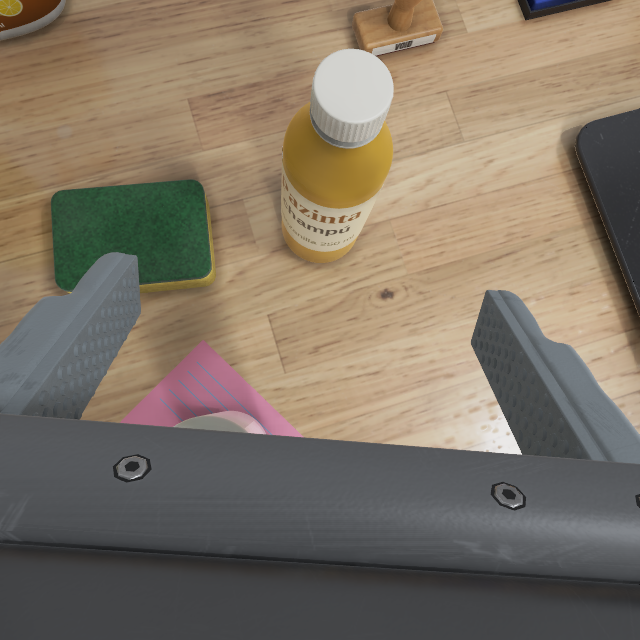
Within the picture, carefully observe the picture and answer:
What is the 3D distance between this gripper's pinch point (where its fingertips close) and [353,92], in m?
0.093

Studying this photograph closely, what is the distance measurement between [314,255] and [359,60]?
0.155 meters

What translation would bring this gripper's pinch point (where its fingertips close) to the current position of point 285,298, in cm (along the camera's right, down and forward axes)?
(-2.1, -0.9, 20.1)

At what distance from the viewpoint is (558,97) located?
405mm

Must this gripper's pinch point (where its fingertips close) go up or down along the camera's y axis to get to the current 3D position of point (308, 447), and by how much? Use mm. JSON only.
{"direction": "down", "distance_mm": 24}

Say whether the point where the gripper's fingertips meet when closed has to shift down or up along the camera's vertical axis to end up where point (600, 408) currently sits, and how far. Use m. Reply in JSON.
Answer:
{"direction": "down", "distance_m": 0.025}

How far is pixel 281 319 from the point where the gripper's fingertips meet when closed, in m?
0.200

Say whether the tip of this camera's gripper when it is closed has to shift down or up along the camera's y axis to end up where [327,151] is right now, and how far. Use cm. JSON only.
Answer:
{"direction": "up", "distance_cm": 6.8}

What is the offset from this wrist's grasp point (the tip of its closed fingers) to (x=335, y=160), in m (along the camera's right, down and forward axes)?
(0.009, -0.065, 0.070)

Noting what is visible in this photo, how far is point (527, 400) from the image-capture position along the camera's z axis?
0.419 feet

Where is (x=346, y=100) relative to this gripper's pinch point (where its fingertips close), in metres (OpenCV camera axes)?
(0.013, -0.079, 0.040)

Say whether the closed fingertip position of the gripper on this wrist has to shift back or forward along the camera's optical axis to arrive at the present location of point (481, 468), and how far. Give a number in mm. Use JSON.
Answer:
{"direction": "back", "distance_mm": 88}

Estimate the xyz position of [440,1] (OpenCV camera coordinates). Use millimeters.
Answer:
(93, -246, 409)

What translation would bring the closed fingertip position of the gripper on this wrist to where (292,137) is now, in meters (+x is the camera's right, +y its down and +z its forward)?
(-0.010, -0.079, 0.082)

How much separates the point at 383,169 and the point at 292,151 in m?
0.044

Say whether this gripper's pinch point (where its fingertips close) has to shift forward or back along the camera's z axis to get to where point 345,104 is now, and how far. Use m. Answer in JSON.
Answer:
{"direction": "forward", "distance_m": 0.040}

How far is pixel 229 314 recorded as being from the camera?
0.360 meters

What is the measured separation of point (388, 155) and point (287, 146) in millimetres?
48

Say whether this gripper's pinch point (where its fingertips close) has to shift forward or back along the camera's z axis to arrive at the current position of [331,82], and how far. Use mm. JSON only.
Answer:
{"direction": "forward", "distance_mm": 41}

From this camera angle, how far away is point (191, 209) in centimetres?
33.6
